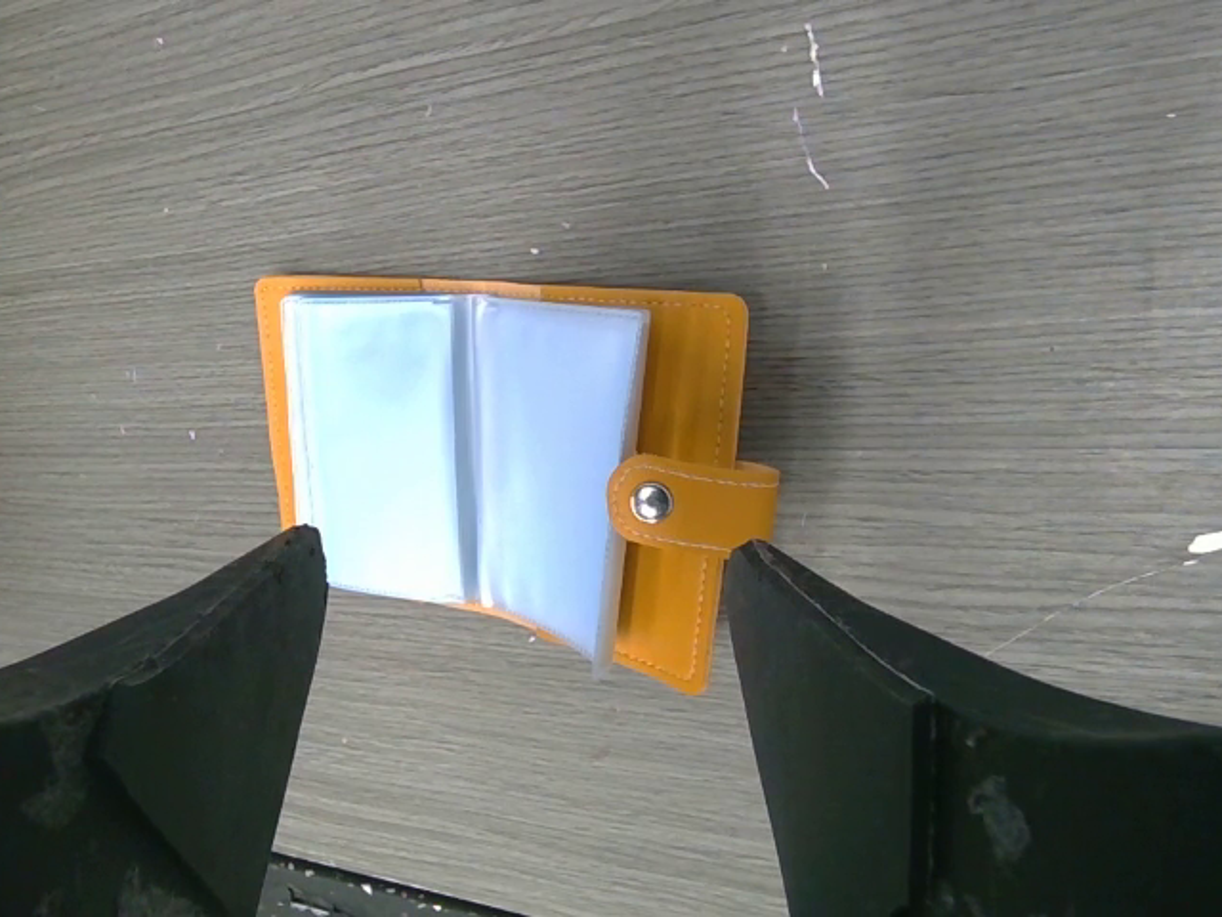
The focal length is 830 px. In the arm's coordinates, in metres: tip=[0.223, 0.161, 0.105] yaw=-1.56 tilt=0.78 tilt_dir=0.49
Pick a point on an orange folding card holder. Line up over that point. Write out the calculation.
Orange folding card holder: pixel (724, 488)
Going straight down, the gripper lands at: (615, 494)
Gap right in the image: about 0.024 m
Gap up in the image: about 0.002 m
Image right, in the arm's axes = (cos(yaw), sin(yaw)) = (cos(-1.56), sin(-1.56)) = (0.011, -1.000)
Image up, in the arm's axes = (-sin(yaw), cos(yaw)) = (1.000, 0.011)
Move = gap right * image right + gap up * image up = 0.024 * (0.011, -1.000) + 0.002 * (1.000, 0.011) = (0.002, -0.024) m
New position = tip + move = (0.223, 0.161) + (0.002, -0.024) = (0.225, 0.137) m
Length of the move = sqrt(0.002^2 + (-0.024)^2) = 0.024 m
Lined up already (within 0.02 m)? 0.024 >= 0.02, so no
